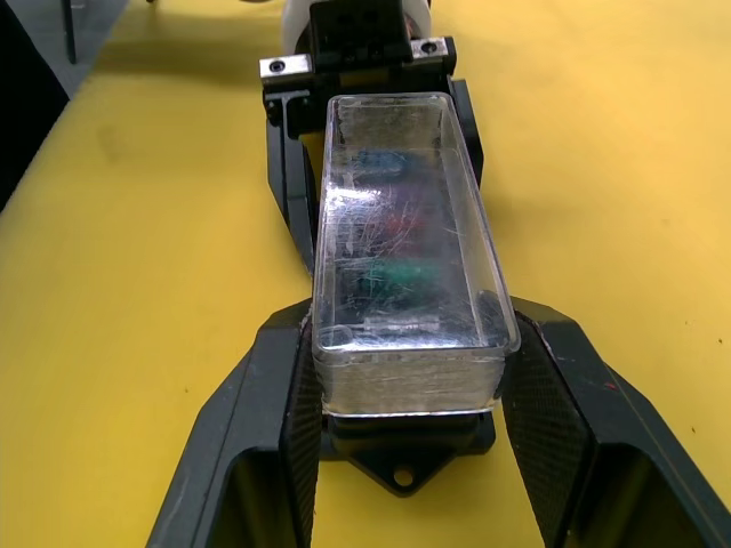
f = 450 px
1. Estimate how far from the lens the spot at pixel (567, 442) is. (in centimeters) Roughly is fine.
It's 6 centimeters away.
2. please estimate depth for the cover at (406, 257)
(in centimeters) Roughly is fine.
Estimated at 9 centimeters.
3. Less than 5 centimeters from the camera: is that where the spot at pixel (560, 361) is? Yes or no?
No
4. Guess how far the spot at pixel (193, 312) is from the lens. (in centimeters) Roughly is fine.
15 centimeters.
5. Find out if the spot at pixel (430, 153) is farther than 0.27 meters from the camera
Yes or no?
No
